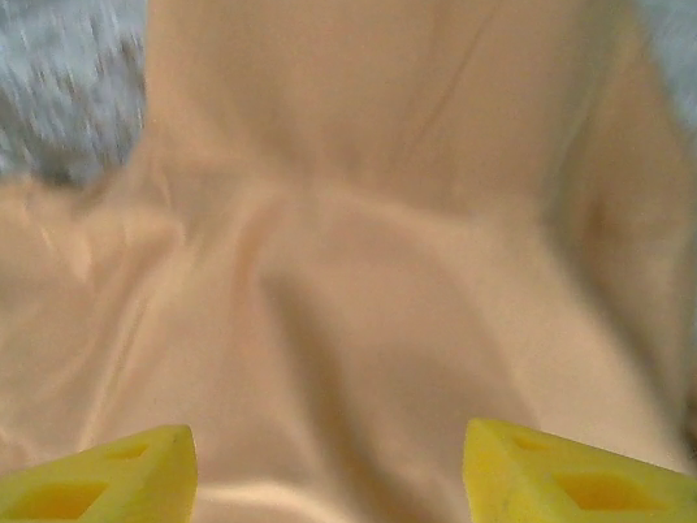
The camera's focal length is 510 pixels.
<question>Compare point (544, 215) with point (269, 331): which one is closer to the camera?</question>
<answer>point (544, 215)</answer>
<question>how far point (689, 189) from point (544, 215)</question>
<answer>about 1.5 inches</answer>
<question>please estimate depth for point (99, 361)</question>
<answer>about 7.4 inches</answer>
